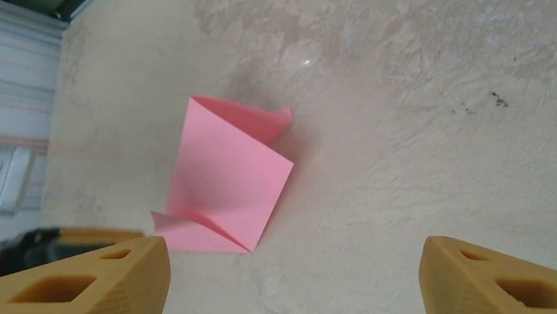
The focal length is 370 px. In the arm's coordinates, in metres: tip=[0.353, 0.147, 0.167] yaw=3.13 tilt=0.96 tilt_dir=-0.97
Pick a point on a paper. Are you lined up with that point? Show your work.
Paper: pixel (228, 180)
Spot straight below the gripper: (472, 236)
Error right in the picture ≈ -0.169 m
Error up in the picture ≈ 0.039 m
Picture right, in the arm's axes = (cos(yaw), sin(yaw)) = (cos(3.13), sin(3.13)) = (-1.000, 0.012)
Picture up, in the arm's axes = (-sin(yaw), cos(yaw)) = (-0.012, -1.000)
Move = error right * picture right + error up * picture up = -0.169 * (-1.000, 0.012) + 0.039 * (-0.012, -1.000) = (0.169, -0.041) m
Target = tip + move = (0.353, 0.147) + (0.169, -0.041) = (0.522, 0.106) m
Length of the move = sqrt(0.169^2 + (-0.041)^2) = 0.174 m
Lined up (within 0.02 m)? 0.174 >= 0.02, so no
